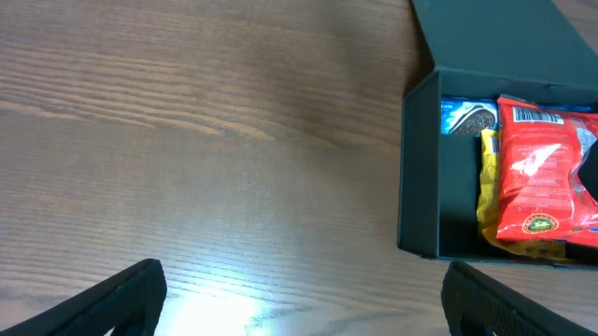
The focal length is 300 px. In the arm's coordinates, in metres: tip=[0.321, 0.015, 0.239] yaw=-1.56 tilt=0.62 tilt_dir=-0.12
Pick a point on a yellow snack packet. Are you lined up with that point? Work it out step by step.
Yellow snack packet: at (536, 248)
Where the gripper would land if lowered vertically: (279, 233)
Error right in the picture ~ 0.270 m
Error up in the picture ~ -0.013 m
Picture right, in the arm's axes = (cos(yaw), sin(yaw)) = (cos(-1.56), sin(-1.56)) = (0.011, -1.000)
Picture up, in the arm's axes = (-sin(yaw), cos(yaw)) = (1.000, 0.011)
Move = error right * picture right + error up * picture up = 0.270 * (0.011, -1.000) + (-0.013) * (1.000, 0.011) = (-0.010, -0.270) m
Goal = tip + move = (0.321, 0.015) + (-0.010, -0.270) = (0.311, -0.255) m
Length of the move = sqrt((-0.010)**2 + (-0.270)**2) = 0.270 m
Lined up (within 0.02 m)? 0.270 >= 0.02, so no
